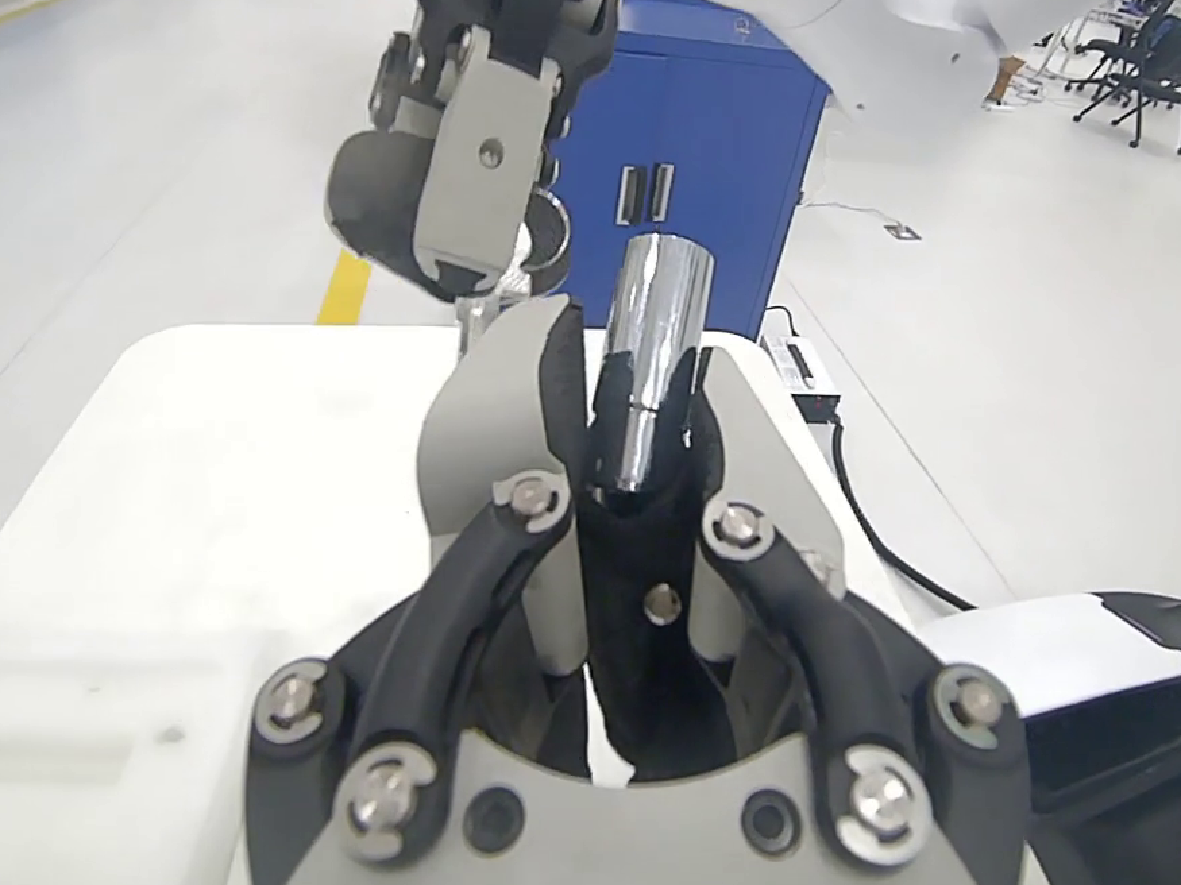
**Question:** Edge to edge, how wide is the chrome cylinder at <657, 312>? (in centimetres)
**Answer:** Approx. 1.8 centimetres

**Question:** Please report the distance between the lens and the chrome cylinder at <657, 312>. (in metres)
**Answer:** Approx. 0.122 metres

